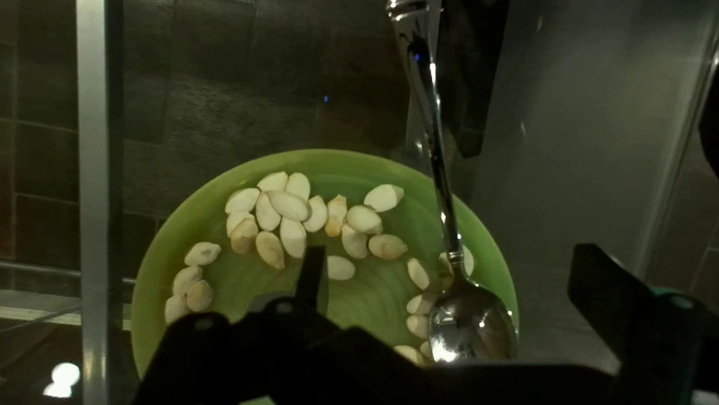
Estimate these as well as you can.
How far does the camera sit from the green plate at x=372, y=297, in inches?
9.0 inches

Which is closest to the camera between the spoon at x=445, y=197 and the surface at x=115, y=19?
the spoon at x=445, y=197

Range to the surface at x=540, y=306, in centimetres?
24.1 centimetres

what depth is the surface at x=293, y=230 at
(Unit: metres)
0.218 metres

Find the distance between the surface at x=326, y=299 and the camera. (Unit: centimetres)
15.1 centimetres

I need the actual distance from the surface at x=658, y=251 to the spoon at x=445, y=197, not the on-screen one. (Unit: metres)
0.122 metres

